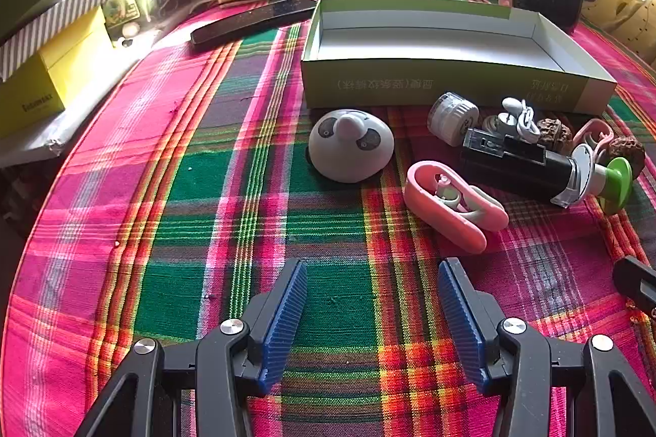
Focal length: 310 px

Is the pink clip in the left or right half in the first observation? right
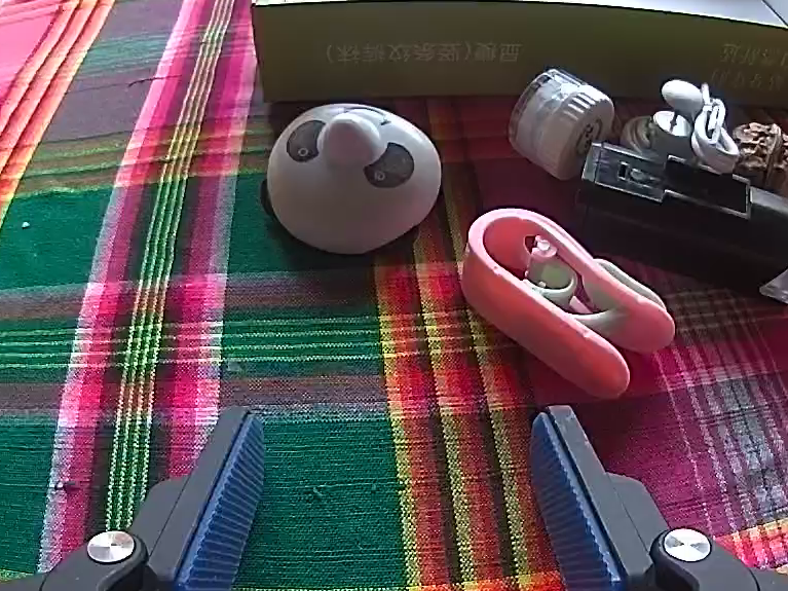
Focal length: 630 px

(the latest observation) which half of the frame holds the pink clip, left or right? right
